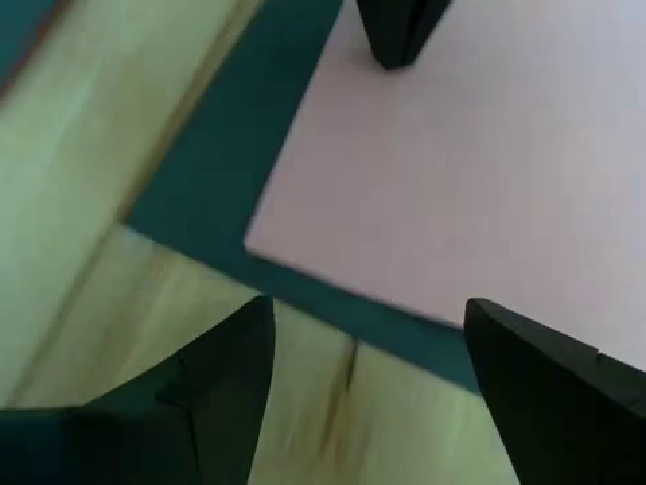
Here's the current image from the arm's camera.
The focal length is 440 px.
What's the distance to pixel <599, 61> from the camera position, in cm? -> 17.5 cm
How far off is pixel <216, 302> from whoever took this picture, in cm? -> 11.0 cm
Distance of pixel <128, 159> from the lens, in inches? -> 4.5 in
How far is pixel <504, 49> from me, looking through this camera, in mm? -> 161 mm
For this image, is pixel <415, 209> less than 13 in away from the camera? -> Yes
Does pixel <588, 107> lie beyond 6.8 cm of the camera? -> Yes
